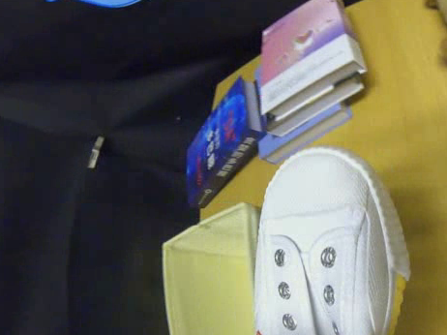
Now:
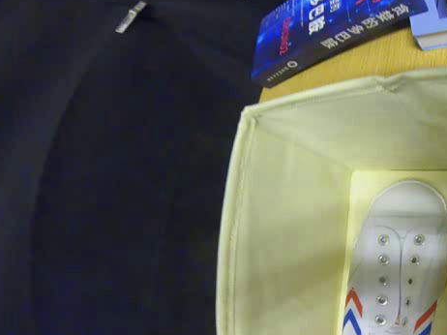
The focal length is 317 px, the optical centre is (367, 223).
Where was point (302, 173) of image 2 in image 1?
[208, 268]
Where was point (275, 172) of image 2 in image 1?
[191, 271]
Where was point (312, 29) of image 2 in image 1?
[209, 164]
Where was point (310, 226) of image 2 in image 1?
[222, 295]
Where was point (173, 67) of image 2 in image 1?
[143, 191]
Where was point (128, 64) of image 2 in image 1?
[107, 195]
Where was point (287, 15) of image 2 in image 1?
[198, 149]
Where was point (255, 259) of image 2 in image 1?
[190, 316]
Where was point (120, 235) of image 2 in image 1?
[139, 328]
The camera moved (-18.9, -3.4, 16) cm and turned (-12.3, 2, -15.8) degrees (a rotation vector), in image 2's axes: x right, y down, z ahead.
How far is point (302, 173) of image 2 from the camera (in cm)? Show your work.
Match in image 1: (208, 268)
Lens distortion: too large to triangulate
Depth ≈ 24.0 cm
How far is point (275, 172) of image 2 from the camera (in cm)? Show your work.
Match in image 1: (191, 271)
Lens distortion: too large to triangulate
Depth ≈ 21.1 cm
